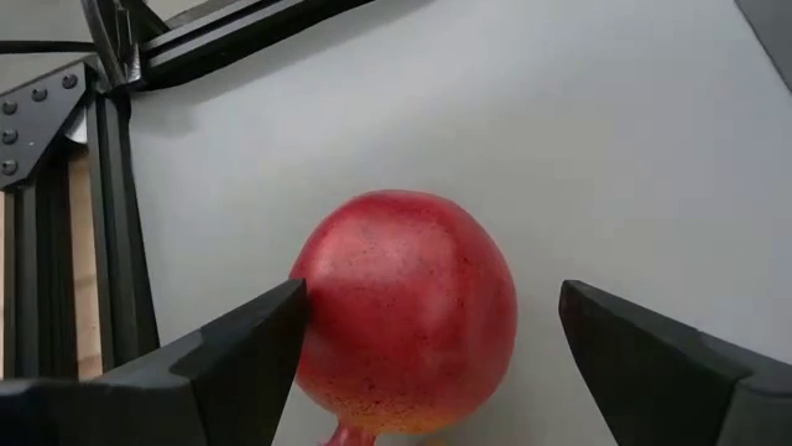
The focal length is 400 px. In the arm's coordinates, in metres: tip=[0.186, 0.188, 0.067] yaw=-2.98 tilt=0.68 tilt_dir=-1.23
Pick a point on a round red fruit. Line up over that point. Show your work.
Round red fruit: at (406, 309)
Spot straight below the gripper: (436, 296)
Offset right in the image ≈ -0.008 m
Offset up in the image ≈ -0.004 m
Image right, in the arm's axes = (cos(yaw), sin(yaw)) = (cos(-2.98), sin(-2.98)) = (-0.987, -0.161)
Image up, in the arm's axes = (-sin(yaw), cos(yaw)) = (0.161, -0.987)
Move = offset right × image right + offset up × image up = -0.008 × (-0.987, -0.161) + (-0.004) × (0.161, -0.987) = (0.007, 0.005) m
Goal = tip + move = (0.186, 0.188) + (0.007, 0.005) = (0.193, 0.193) m
Distance to move = √(0.007² + 0.005²) = 0.009 m
Lined up already (within 0.02 m)? 0.009 < 0.02, so yes
